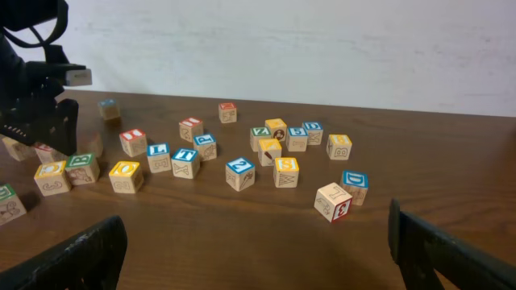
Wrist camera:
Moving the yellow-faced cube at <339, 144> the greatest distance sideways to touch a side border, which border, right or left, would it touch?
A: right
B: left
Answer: B
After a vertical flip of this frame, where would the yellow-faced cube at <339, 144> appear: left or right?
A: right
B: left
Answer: A
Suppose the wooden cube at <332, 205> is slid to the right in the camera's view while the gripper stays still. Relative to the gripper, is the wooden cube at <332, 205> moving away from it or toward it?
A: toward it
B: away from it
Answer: B
